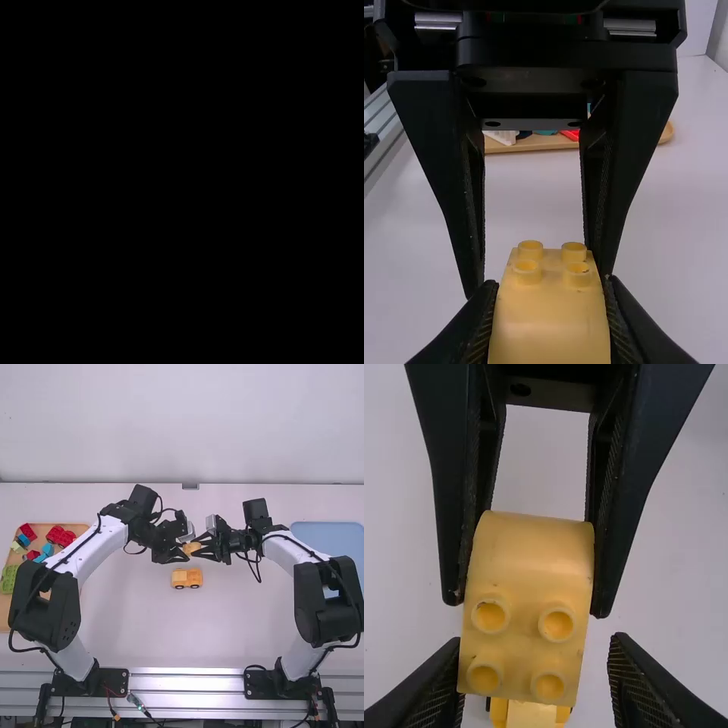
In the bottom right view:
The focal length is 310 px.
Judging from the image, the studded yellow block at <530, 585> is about 0.048 m long.
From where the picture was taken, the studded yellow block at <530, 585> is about 0.076 m away.
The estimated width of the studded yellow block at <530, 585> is 0.031 m.
